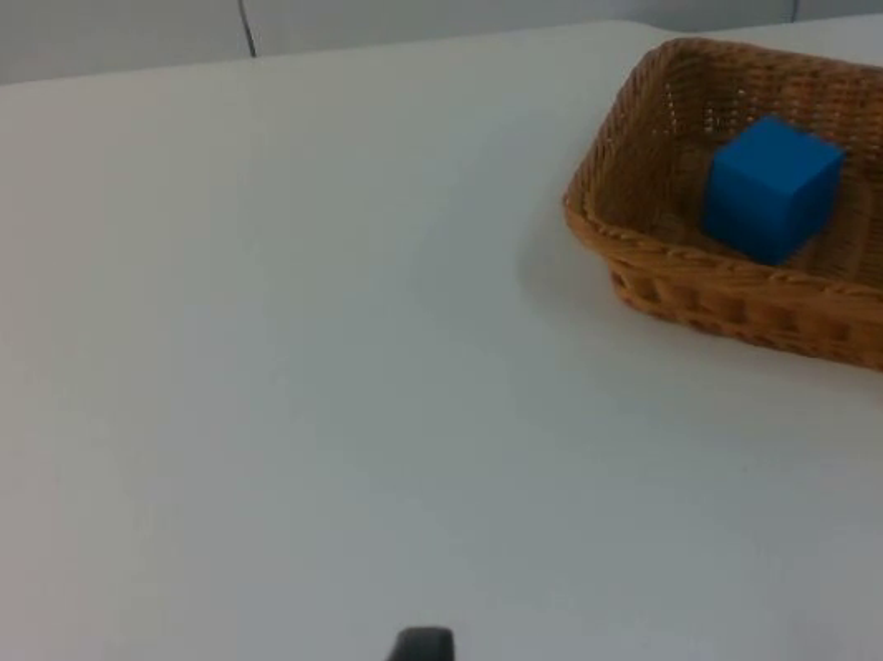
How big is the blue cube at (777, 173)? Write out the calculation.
Real size ≈ 6.7 cm
Endpoints: (742, 250), (797, 132)
Apparent size = sqrt((797 - 742)^2 + (250 - 132)^2) = 130 px
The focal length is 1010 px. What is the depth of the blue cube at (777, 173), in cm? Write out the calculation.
Distance from the camera = focal length * real size / apparent size = 1010 * 6.7 / 130 = 52.1 cm
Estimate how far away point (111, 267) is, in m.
0.594
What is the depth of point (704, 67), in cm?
59.9
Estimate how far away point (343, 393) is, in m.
0.525
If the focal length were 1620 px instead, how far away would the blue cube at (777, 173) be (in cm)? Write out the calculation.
Distance from the camera = focal length * real size / apparent size = 1620 * 6.7 / 130 = 83.5 cm
